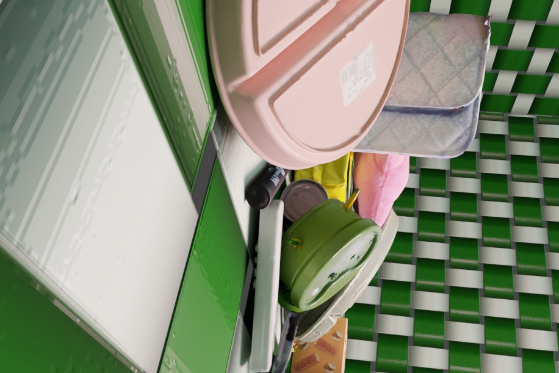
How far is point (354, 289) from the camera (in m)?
0.768
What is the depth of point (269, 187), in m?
0.488
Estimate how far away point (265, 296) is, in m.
0.484
